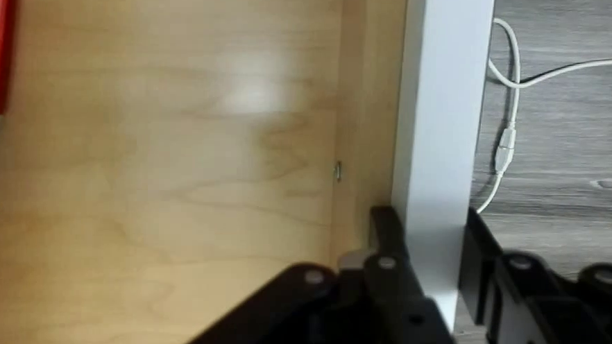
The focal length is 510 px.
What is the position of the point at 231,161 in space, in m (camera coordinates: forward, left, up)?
(0.244, 0.035, 0.005)

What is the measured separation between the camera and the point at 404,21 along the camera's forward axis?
13.9 cm

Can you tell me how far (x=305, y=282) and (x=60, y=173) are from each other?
168 mm

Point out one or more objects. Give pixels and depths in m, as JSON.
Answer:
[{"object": "drawer", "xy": [173, 213], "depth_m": 0.248}, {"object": "red pen", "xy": [0, 45], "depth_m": 0.218}]

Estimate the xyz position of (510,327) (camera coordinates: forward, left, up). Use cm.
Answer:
(11.1, -4.6, -3.5)

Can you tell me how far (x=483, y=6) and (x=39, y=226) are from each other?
216mm

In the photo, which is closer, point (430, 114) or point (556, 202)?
point (430, 114)

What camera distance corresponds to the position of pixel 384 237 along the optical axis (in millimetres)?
144

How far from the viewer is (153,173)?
0.24m

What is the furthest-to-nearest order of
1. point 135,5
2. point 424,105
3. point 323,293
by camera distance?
point 135,5
point 424,105
point 323,293

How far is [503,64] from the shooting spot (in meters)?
0.96

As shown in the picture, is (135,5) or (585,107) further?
(585,107)

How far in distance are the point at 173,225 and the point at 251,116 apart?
6.6cm

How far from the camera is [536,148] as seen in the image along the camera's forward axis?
1.01 m

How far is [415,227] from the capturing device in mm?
148

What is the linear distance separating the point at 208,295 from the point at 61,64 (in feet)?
0.42

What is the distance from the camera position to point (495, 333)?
0.13 metres

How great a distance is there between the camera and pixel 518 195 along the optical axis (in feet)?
3.39
